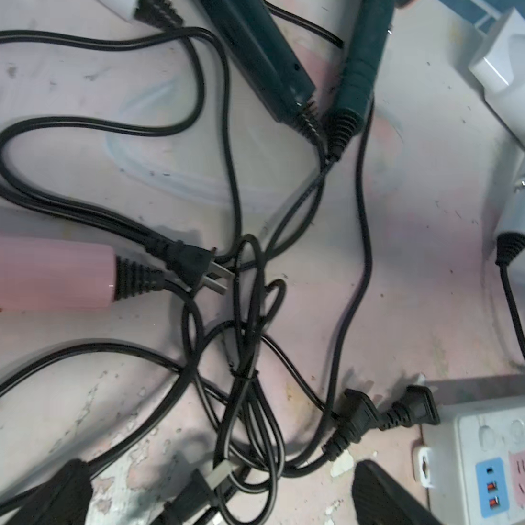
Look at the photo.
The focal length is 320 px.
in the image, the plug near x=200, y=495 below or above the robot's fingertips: Below.
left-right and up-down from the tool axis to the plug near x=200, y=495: Left: 1.2 cm / down: 7.8 cm.
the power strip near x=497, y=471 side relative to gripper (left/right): Right.
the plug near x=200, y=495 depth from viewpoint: 16.4 cm.
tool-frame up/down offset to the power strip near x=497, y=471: Down: 13.6 cm.
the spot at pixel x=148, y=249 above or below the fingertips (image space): Above.
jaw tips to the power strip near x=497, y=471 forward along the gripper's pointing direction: 8.9 cm.
